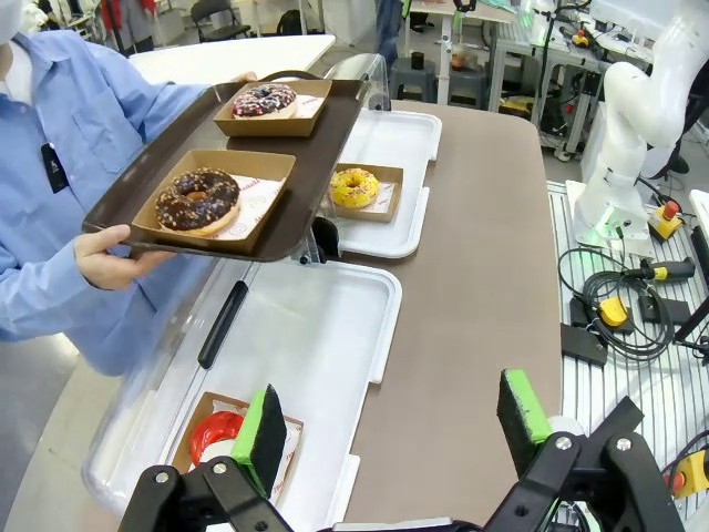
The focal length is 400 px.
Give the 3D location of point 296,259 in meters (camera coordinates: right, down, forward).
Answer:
(-0.088, -0.016, 0.621)

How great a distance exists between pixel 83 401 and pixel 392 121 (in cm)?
160.7

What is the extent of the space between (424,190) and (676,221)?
710 millimetres

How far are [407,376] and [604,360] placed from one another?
1.385 feet

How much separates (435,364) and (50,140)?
63.6 centimetres

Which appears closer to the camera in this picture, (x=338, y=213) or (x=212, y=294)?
(x=212, y=294)

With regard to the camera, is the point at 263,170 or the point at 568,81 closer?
the point at 263,170

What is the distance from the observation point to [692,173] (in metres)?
2.15

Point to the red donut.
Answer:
[216,438]

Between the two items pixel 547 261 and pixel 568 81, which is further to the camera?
pixel 568 81

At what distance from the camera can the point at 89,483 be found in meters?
0.40

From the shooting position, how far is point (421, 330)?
570mm

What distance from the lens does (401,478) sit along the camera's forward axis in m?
0.44

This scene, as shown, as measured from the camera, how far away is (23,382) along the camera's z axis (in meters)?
1.44

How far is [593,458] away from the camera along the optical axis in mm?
81

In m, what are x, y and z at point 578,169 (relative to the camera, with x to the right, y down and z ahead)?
(1.416, -0.634, 2.180)

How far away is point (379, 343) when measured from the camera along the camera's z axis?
1.753 ft

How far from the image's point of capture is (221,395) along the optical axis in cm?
48.7
